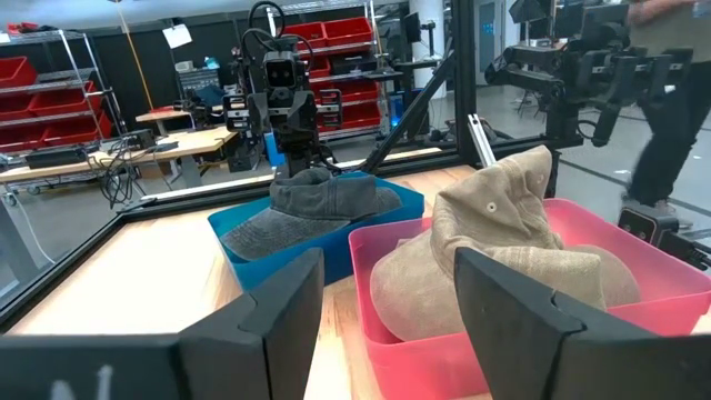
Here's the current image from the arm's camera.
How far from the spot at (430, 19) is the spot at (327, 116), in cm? 451.8 cm
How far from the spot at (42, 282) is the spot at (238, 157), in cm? 191.5 cm
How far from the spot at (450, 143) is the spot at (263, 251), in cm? 60.3 cm
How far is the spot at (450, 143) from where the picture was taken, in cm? 87.1 cm
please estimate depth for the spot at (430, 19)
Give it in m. 4.442 m
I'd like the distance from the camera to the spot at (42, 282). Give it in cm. 51.0 cm
